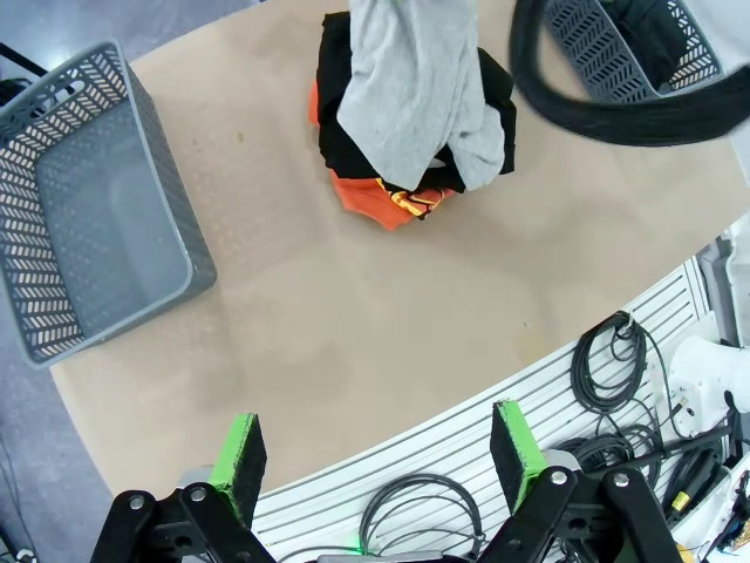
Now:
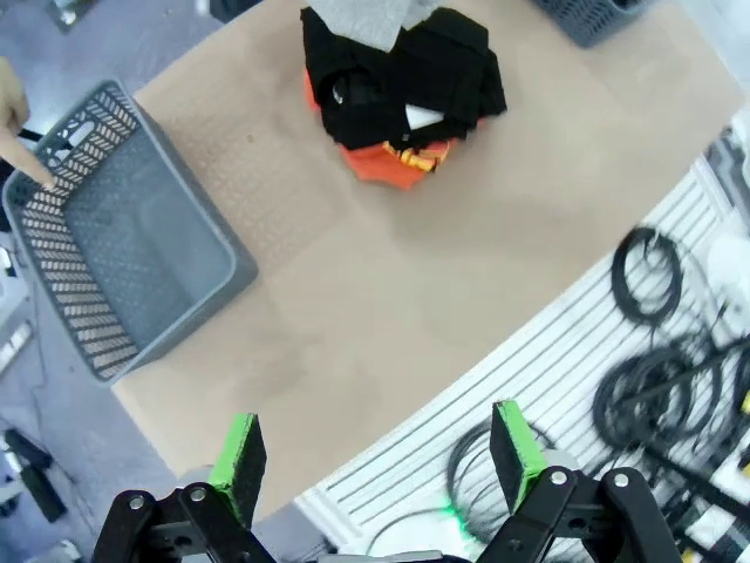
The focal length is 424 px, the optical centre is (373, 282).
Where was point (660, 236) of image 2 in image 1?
[633, 325]
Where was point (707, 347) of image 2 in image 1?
[651, 442]
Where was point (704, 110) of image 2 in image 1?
[709, 212]
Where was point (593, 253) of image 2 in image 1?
[563, 336]
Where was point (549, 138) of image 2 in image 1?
[547, 210]
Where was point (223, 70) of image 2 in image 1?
[231, 57]
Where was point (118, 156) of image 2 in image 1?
[104, 122]
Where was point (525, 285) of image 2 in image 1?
[487, 355]
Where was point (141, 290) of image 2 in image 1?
[95, 269]
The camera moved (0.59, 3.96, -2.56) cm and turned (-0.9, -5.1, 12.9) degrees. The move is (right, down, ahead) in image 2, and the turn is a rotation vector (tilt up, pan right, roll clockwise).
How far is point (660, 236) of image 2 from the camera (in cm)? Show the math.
Match in image 1: (633, 325)
Lens distortion: too large to triangulate
Depth ≈ 64.7 cm
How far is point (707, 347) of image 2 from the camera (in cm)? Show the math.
Match in image 1: (651, 442)
Lens distortion: too large to triangulate
Depth ≈ 65.4 cm
